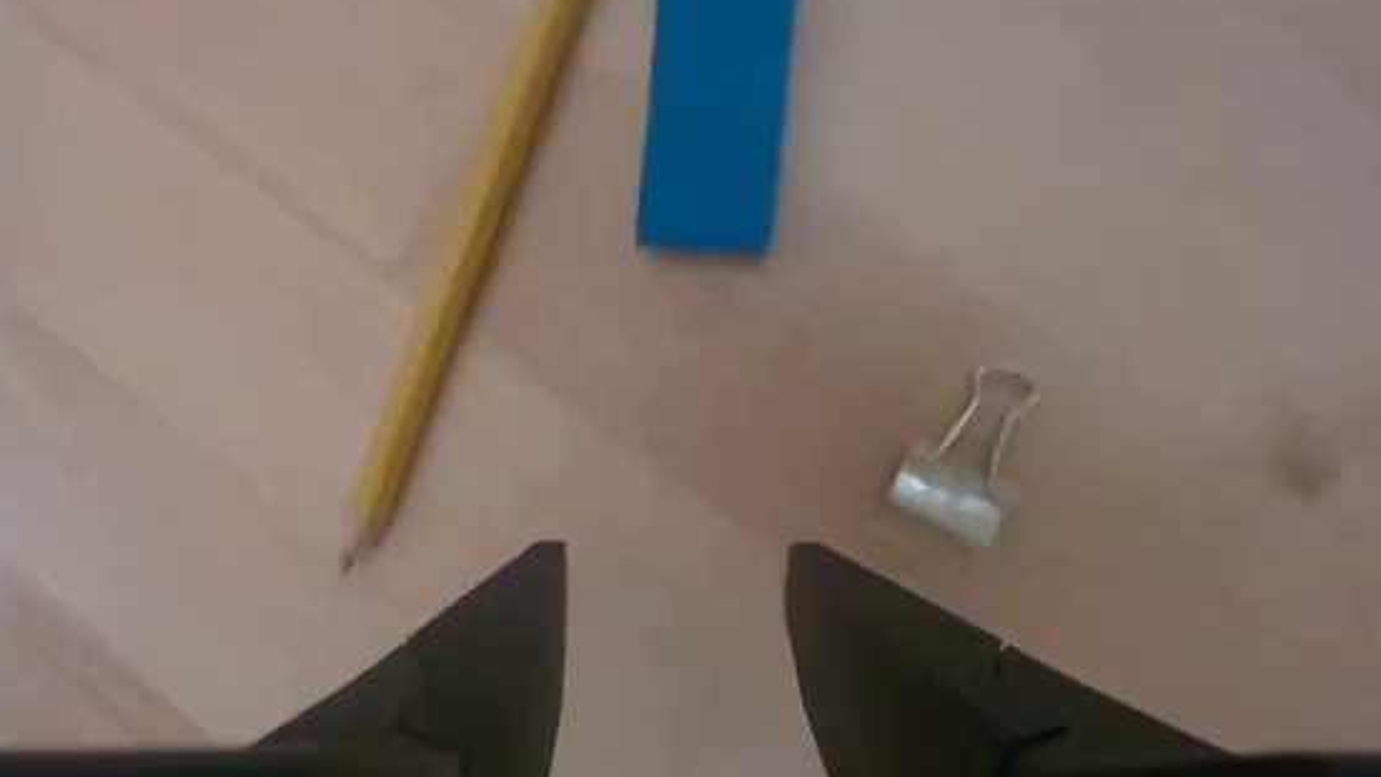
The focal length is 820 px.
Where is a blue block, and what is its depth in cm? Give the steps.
Pixel: (723, 43)
Edge pixels: (650, 110), (783, 123)
Size in the image = sqrt((783 - 650)**2 + (123 - 110)**2) = 134 px
Actual size ~ 1.9 cm
Distance = focal length * actual size / size in the image = 820 * 1.9 / 134 = 11.6 cm
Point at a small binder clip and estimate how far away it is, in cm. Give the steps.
Pixel: (956, 495)
Edge pixels: (935, 524), (1019, 372)
Size in the image = sqrt((1019 - 935)**2 + (524 - 372)**2) = 174 px
Actual size ~ 2.4 cm
Distance = focal length * actual size / size in the image = 820 * 2.4 / 174 = 11.3 cm
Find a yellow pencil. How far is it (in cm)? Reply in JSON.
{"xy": [522, 101], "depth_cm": 12.4}
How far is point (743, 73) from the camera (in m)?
0.11
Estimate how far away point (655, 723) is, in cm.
13.3
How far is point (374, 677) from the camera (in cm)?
6.4
